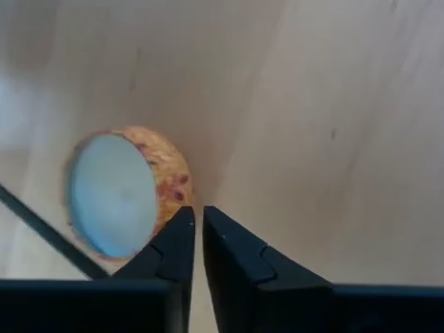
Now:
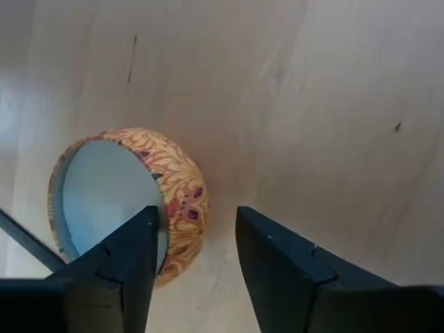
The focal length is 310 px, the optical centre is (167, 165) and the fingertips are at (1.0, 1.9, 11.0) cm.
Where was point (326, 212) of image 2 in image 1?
[280, 198]
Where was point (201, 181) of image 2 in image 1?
[186, 170]
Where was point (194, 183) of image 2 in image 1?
[181, 171]
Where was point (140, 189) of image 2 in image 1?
[137, 175]
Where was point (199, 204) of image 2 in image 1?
[184, 188]
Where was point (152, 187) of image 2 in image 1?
[147, 173]
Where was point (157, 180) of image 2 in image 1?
[152, 167]
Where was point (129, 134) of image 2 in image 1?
[131, 130]
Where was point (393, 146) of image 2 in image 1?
[330, 149]
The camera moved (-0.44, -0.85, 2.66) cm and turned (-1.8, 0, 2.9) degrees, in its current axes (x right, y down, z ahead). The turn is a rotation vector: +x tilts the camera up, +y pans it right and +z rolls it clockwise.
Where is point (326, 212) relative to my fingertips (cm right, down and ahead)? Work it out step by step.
In image 1: (280, 198)
Lens distortion: small
With the camera's turn undone = (280, 198) rotated by (1.8, 0, -2.9) degrees = (281, 182)
Disparity in x = 281 − 326 = -45 px
Pixels from centre = 281 − 167 = 114 px
Depth = (focal length × move right − pixels from centre × move ahead) ÷ disparity = (310 × (-0.44) − 114 × 2.66) ÷ (-45) = (-136.4 − 303.24) ÷ (-45) = -439.64 ÷ (-45) = 9.8 cm
Right of the camera = (x − centre x) × depth ÷ focal length = (326 − 167) × 9.8 ÷ 310 = 5.0 cm
Down from the camera = (y − centre y) × depth ÷ focal length = (212 − 165) × 9.8 ÷ 310 = 1.5 cm
Offset = (right, down, depth) − fingertips = (5.0, 1.5, 9.8) − (1.0, 1.9, 11.0) = (4.0, -0.4, -1.2) cm
Is that point where the fingertips would close? maybe
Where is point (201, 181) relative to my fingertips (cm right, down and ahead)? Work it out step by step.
In image 1: (186, 170)
Lens distortion: small
With the camera's turn undone = (186, 170) rotated by (1.8, 0, -2.9) degrees = (186, 159)
Disparity in y = 159 − 181 = -22 px
Pixels from centre = 159 − 165 = -6 px
Depth = (focal length × move down − pixels from centre × move ahead) ÷ disparity = (310 × (-0.85) − (-6) × 2.66) ÷ (-22) = (-263.5 − (-15.96)) ÷ (-22) = -247.54 ÷ (-22) = 11.3 cm
Right of the camera = (x − centre x) × depth ÷ focal length = (201 − 167) × 11.3 ÷ 310 = 1.2 cm
Down from the camera = (y − centre y) × depth ÷ focal length = (181 − 165) × 11.3 ÷ 310 = 0.6 cm
Offset = (right, down, depth) − fingertips = (1.2, 0.6, 11.3) − (1.0, 1.9, 11.0) = (0.2, -1.3, 0.3) cm
Is that point where the fingertips would close? maybe
